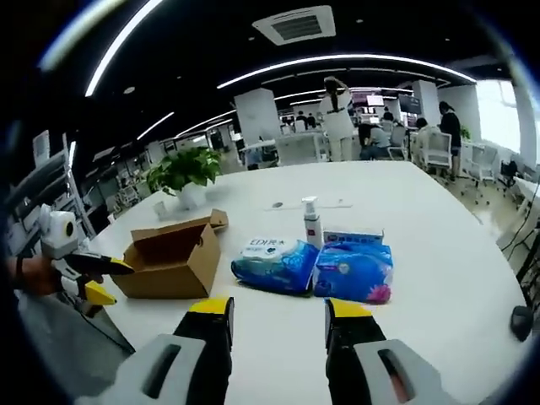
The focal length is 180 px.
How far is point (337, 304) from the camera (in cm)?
9.3
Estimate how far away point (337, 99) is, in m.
2.131
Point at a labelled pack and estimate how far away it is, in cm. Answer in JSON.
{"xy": [274, 264], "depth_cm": 28.5}
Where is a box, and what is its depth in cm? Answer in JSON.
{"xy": [172, 253], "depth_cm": 43.2}
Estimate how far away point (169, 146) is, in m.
4.775
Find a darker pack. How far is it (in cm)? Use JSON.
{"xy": [354, 271], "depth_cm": 24.3}
